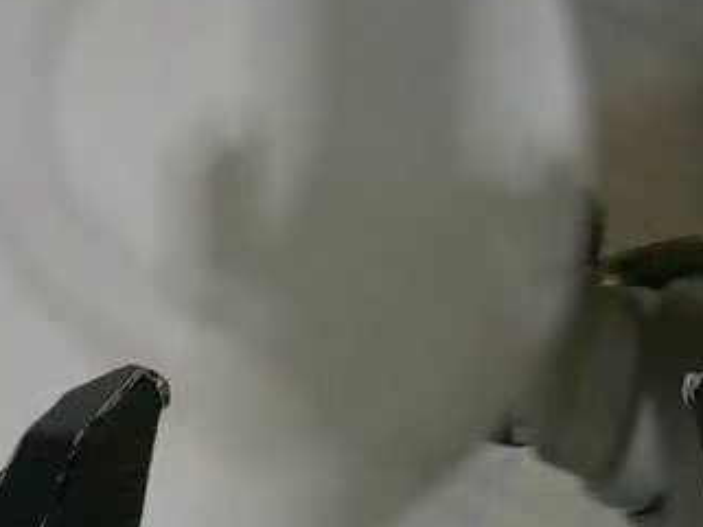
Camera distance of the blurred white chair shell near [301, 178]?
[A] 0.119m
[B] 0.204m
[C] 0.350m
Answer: B
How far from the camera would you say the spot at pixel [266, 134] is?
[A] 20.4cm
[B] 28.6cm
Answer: A
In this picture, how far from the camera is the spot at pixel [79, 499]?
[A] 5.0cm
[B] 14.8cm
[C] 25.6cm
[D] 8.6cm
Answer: D
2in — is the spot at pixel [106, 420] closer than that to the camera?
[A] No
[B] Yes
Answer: A
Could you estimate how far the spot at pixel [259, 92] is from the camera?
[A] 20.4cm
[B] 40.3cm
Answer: A
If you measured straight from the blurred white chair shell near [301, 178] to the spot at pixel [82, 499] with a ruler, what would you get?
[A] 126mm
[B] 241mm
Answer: A
